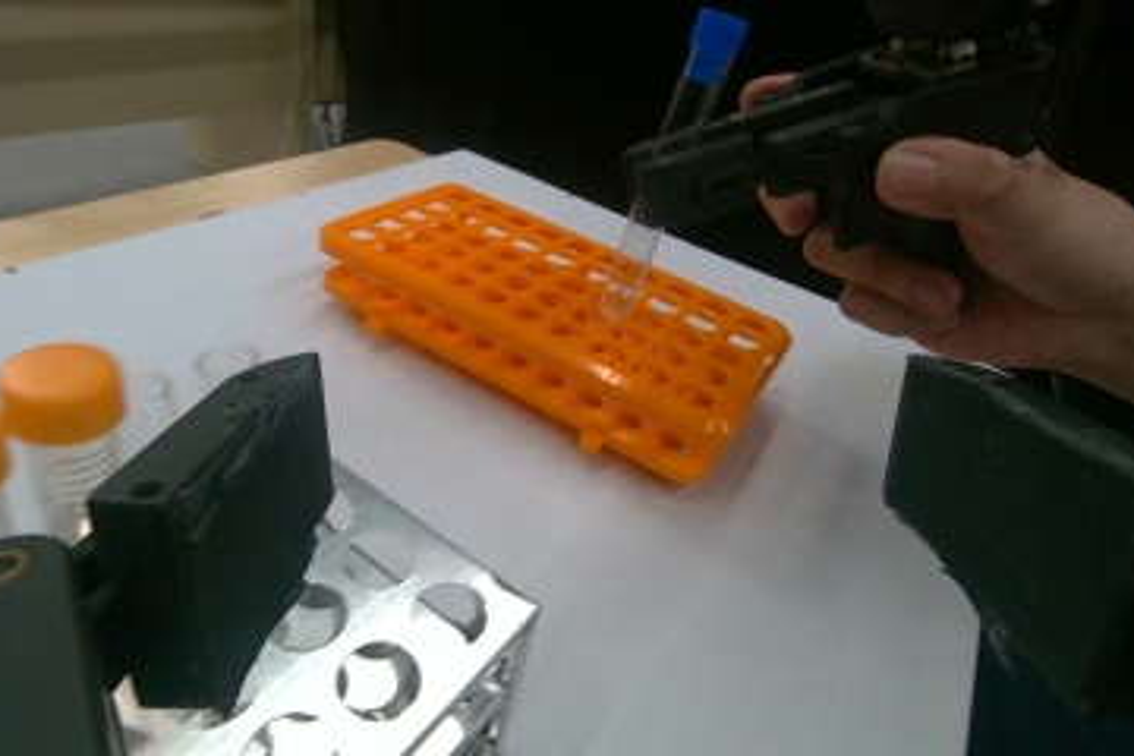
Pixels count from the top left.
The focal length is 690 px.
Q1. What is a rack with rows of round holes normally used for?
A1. It is normally used to hold test tubes upright.

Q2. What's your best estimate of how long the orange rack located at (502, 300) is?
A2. 243 mm

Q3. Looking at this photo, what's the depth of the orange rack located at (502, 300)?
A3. 351 mm

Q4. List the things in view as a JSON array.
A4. ["orange tube rack", "metal rack", "clear tube with blue cap", "clear tube with orange cap", "black grippers", "hand", "table with white covering"]

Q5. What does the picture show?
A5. A hand holds a black gripper grasping a blue-capped clear tube over an orange rack on a white-covered table, with a metal rack and another gripper's jaws in the foreground.

